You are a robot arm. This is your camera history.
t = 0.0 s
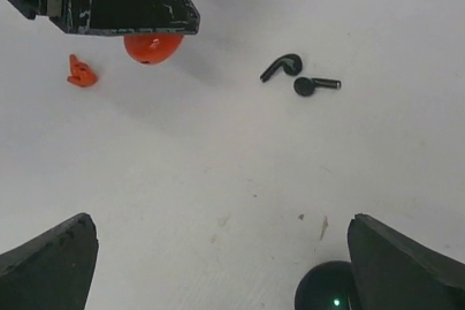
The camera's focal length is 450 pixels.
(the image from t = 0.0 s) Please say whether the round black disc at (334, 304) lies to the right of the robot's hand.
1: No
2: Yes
2
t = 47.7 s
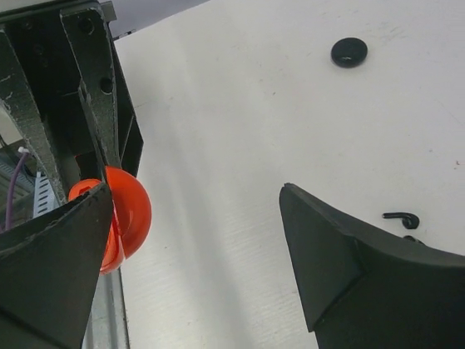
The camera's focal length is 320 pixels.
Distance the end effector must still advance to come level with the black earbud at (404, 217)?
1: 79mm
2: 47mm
1
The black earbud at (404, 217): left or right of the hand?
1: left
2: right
2
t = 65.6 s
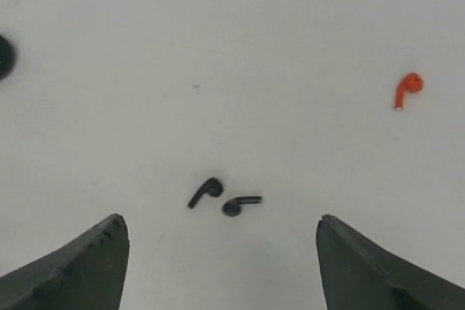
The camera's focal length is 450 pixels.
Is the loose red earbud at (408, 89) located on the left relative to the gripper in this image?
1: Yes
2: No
2
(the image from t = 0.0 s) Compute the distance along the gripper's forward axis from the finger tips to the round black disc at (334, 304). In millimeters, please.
17mm
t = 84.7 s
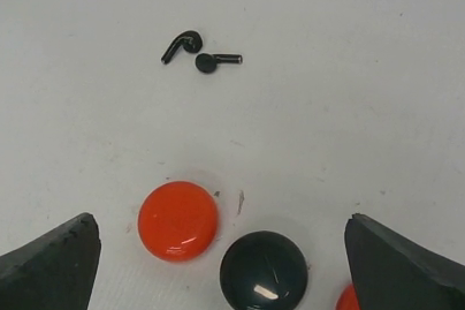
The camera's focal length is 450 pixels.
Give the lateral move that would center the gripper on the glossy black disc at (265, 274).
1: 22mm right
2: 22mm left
1
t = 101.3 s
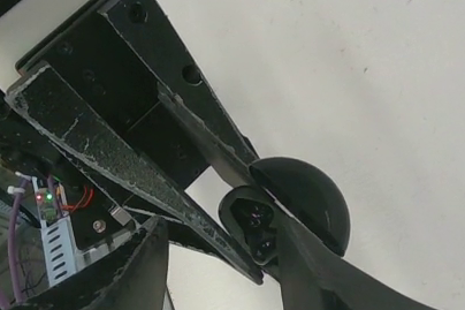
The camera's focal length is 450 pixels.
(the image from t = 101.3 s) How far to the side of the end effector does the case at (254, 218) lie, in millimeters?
12mm right
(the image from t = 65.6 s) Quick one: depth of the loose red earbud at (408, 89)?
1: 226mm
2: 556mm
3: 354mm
3
